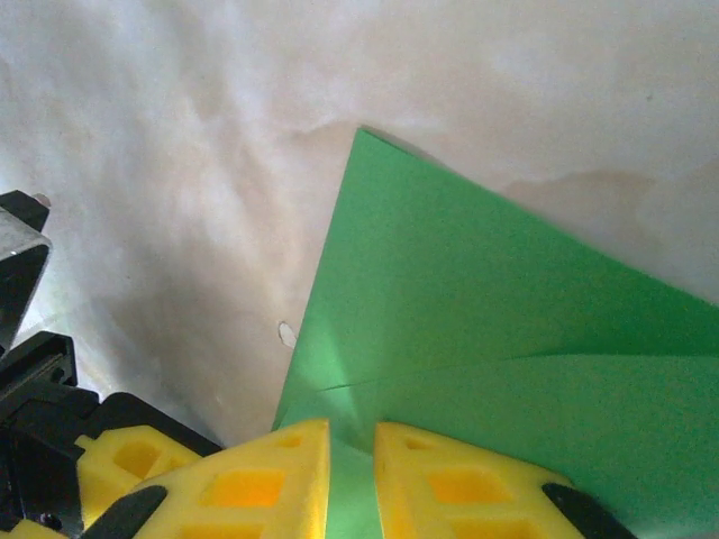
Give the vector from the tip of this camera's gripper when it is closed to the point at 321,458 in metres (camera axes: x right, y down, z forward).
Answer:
(-0.007, -0.003, -0.017)

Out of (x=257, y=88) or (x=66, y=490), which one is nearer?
(x=257, y=88)

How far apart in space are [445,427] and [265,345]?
4.8 cm

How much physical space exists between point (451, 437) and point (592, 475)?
0.023 meters

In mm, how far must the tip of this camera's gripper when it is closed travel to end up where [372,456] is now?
4

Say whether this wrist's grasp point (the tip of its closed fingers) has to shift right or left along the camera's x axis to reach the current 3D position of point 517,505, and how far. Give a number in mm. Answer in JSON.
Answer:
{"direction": "right", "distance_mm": 21}

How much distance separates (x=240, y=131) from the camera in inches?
3.57

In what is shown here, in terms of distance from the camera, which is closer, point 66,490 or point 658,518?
point 658,518

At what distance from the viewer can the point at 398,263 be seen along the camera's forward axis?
0.077 m

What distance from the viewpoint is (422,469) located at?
2.70 inches

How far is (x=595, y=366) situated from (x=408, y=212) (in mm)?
36

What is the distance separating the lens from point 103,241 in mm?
145

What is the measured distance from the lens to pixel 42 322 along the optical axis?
215 millimetres

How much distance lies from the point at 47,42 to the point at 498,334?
5.92 inches

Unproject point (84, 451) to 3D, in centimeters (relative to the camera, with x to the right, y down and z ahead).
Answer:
(-7.1, 4.6, 11.3)

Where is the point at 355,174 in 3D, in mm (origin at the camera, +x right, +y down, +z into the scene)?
(-1, -17, 77)

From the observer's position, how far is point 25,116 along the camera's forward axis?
15.4cm

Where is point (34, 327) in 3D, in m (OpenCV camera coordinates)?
(-0.168, 0.027, 0.225)

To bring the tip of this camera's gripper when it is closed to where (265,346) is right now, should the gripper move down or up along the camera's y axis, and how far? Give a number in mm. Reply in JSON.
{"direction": "up", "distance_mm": 18}

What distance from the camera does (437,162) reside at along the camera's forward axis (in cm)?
6.7

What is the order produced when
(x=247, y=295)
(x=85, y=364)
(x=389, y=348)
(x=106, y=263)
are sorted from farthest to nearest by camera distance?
(x=85, y=364) > (x=106, y=263) > (x=247, y=295) > (x=389, y=348)

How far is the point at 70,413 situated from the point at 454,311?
11.0cm

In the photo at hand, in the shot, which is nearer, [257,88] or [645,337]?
[645,337]

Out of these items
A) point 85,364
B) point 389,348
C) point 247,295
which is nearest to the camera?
point 389,348

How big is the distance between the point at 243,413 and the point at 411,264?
76mm

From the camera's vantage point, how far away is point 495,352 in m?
0.070

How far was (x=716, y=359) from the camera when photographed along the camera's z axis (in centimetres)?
5.3
